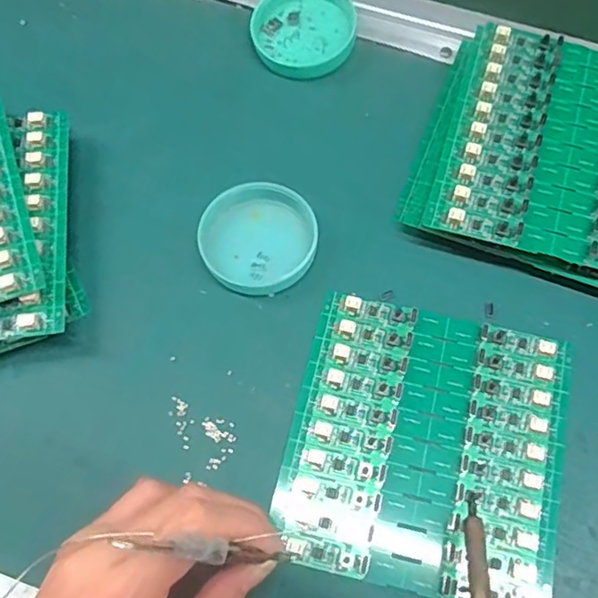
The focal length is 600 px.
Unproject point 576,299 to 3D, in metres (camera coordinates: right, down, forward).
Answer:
(0.153, 0.000, 0.323)

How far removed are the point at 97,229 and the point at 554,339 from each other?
0.26 metres

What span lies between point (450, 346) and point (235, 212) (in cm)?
14.3

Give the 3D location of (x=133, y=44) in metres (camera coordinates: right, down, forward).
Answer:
(-0.108, -0.167, 0.412)

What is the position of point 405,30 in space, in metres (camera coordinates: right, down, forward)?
(0.070, -0.175, 0.400)

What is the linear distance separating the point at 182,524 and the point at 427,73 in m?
0.31

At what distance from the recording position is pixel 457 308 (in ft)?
1.06

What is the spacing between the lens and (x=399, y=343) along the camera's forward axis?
315mm

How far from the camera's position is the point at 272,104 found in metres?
0.38

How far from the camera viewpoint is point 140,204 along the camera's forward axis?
35.9 centimetres

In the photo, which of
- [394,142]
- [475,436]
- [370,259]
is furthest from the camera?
[394,142]

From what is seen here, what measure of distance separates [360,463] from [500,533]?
7.4 cm

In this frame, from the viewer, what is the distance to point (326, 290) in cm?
33.0

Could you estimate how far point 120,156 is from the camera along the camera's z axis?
14.80 inches

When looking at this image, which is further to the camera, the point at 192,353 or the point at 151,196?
the point at 151,196

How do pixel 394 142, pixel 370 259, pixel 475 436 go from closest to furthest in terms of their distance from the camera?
pixel 475 436 → pixel 370 259 → pixel 394 142

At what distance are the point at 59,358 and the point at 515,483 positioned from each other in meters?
0.24

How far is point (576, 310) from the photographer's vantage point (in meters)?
0.32

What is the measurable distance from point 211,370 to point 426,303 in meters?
0.12

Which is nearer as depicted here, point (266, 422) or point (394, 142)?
point (266, 422)

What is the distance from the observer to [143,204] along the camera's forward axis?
35.9 cm

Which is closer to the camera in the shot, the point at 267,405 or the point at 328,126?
the point at 267,405

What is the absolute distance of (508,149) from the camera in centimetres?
33.1
